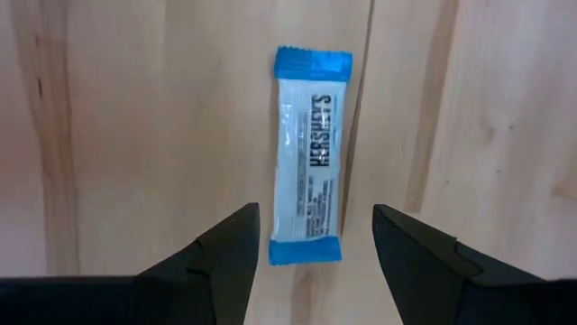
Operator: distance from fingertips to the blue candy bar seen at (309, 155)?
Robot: 30 mm
